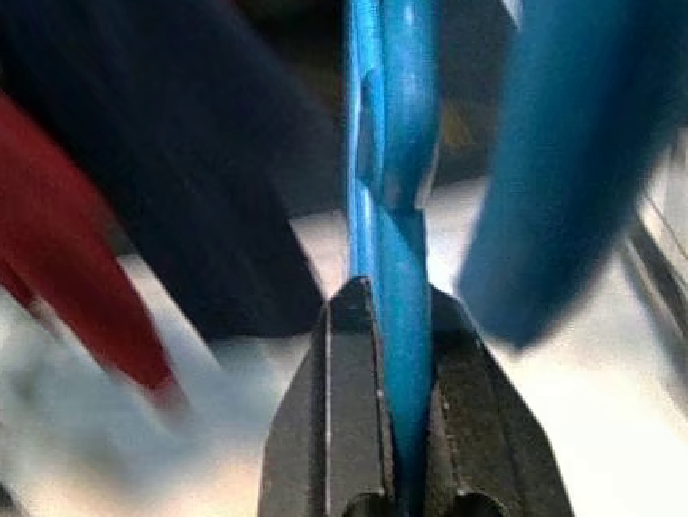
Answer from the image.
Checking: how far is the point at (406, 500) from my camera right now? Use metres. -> Looks like 0.074 m.
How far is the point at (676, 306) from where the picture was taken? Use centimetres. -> The camera is 83.6 cm from the point at (676, 306).
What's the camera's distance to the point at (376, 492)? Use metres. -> 0.066 m, roughly.
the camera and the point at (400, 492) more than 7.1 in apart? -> no
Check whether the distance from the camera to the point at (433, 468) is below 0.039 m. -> no
